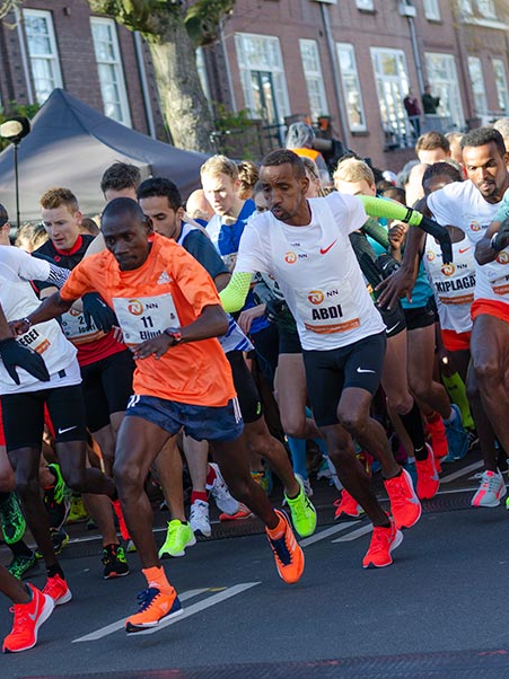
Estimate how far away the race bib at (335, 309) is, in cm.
746.1
